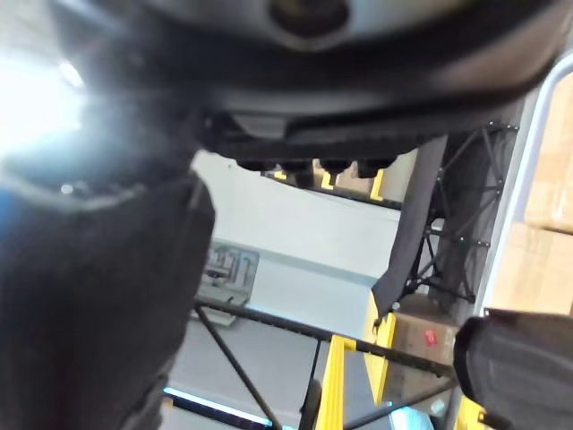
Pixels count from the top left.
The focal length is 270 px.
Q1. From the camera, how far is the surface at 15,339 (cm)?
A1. About 4cm.

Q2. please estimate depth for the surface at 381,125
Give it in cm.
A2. About 6cm.

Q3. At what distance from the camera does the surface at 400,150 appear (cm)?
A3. About 7cm.

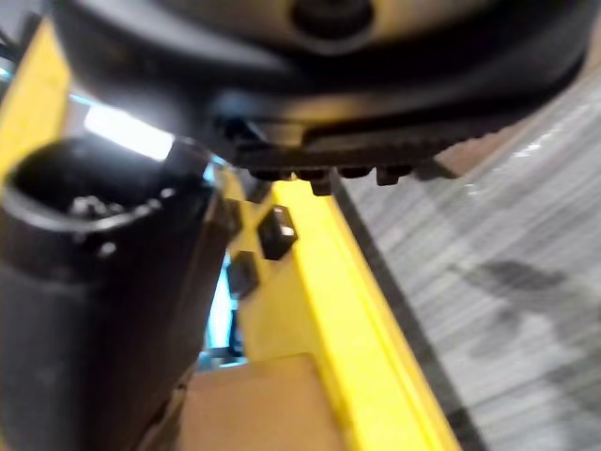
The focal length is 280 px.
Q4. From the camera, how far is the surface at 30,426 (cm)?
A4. About 4cm.

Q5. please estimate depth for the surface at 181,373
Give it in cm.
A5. About 7cm.

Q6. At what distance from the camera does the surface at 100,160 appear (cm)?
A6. About 5cm.

